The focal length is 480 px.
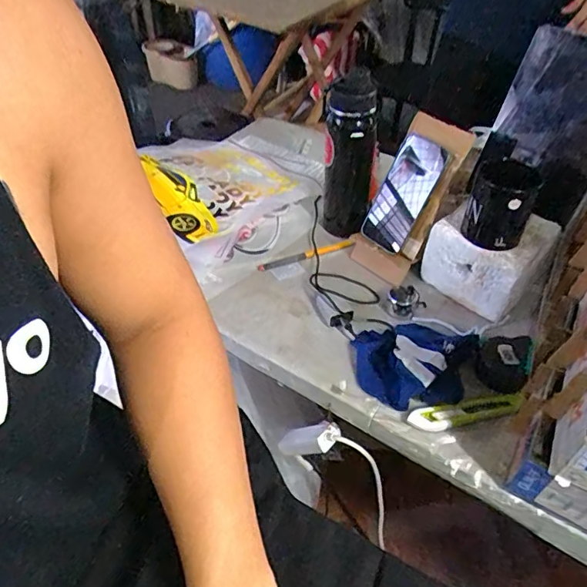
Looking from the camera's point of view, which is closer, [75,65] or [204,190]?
[75,65]

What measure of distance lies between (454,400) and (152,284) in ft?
1.435

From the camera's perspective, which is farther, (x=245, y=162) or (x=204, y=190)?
(x=245, y=162)

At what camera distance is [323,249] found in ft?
2.858

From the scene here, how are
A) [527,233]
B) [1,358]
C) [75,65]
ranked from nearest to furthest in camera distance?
[1,358]
[75,65]
[527,233]

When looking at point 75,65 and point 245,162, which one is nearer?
point 75,65

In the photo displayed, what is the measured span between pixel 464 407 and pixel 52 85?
0.556m

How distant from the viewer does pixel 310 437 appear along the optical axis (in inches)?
26.69

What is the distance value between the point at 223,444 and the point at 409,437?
320 mm

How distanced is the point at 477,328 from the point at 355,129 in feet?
1.153

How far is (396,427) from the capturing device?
1.960 ft

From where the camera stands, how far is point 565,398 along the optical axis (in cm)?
49.4

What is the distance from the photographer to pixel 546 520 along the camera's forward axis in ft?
1.729

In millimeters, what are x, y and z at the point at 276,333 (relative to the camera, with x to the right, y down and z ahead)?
(-24, 57, 698)

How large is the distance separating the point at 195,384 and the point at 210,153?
75.8 cm

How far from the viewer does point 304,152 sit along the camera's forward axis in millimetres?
1107

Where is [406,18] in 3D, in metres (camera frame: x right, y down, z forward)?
(0.595, -1.448, 2.540)

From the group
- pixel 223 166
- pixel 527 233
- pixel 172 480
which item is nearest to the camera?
pixel 172 480

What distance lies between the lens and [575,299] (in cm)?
63.6

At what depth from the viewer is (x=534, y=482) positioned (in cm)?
49.1

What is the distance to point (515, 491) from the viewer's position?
538mm

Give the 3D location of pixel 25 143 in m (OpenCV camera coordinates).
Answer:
(-0.116, -0.065, 0.209)

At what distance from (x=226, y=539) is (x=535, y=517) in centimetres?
38.9
